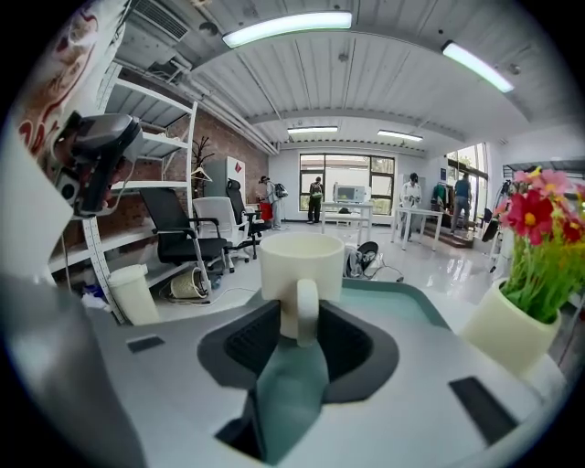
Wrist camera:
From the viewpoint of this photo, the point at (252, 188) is 3.93 metres away.
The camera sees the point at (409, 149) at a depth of 3.74 metres.
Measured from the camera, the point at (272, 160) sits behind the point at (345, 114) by 2.46 metres.
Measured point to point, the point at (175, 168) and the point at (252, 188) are 2.46 metres apart.
